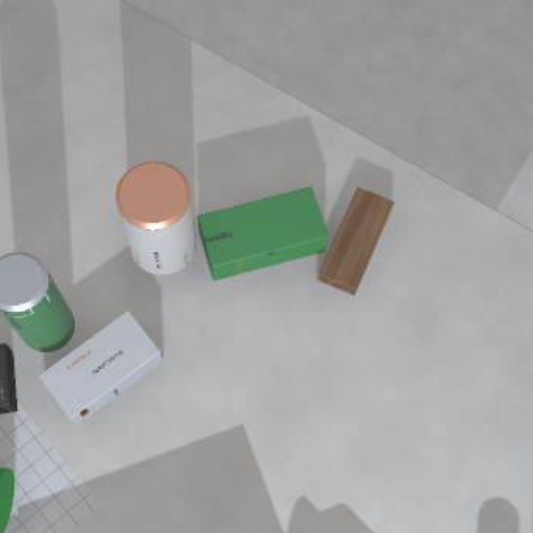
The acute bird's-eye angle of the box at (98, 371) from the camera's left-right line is 39°.
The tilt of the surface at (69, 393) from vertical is 90°.
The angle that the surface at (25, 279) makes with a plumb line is 90°.
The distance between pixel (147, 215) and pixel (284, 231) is 5.9 inches.
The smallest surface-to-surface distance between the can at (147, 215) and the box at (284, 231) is 0.2 inches.
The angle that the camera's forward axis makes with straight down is 21°.
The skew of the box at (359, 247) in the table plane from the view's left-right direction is 66°.
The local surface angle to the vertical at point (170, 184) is 90°.
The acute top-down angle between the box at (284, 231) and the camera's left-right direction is 17°.
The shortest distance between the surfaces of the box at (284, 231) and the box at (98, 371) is 3.4 inches.
